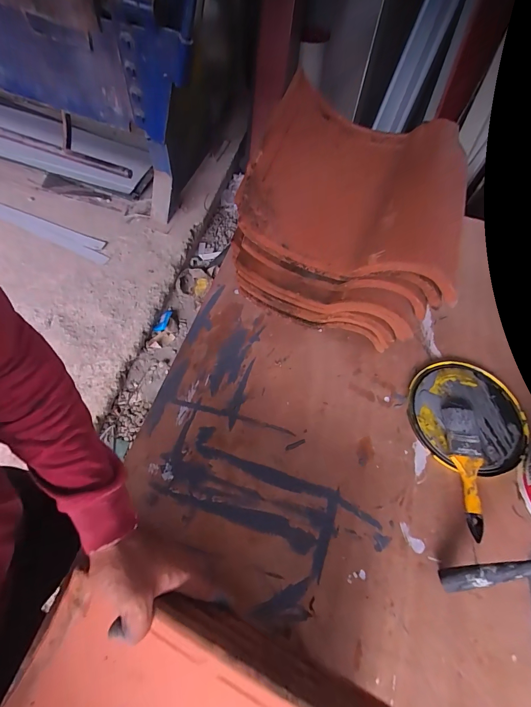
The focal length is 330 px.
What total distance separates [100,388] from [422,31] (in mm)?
1998

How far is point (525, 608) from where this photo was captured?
1.413 ft

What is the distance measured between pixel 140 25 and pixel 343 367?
1.19 meters

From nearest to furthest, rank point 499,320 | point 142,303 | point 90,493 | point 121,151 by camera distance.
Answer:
point 90,493
point 499,320
point 142,303
point 121,151

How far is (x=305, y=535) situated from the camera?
0.47m

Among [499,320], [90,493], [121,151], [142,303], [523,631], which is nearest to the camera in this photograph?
[90,493]

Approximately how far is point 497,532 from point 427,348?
30.9cm

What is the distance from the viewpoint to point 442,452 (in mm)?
523

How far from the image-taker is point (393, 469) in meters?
0.52

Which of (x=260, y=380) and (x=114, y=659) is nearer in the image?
(x=114, y=659)

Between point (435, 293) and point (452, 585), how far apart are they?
38.1cm

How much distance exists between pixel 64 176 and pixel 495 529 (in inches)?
83.12

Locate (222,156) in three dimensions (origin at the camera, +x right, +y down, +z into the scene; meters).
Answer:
(-0.250, -1.142, 1.899)

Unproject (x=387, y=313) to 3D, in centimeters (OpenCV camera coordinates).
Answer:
(17.7, -5.7, 47.3)

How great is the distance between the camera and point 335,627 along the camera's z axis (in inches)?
16.55

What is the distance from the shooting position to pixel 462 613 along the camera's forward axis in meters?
0.43

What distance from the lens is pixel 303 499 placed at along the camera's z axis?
1.613 ft

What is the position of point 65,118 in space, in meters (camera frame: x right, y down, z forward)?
(-0.813, -0.956, 1.330)

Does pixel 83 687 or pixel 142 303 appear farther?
pixel 142 303

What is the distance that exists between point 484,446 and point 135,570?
0.53 metres

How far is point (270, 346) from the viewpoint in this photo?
615 mm

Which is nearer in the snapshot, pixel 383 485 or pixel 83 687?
pixel 83 687

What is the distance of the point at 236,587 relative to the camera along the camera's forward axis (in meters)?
0.44
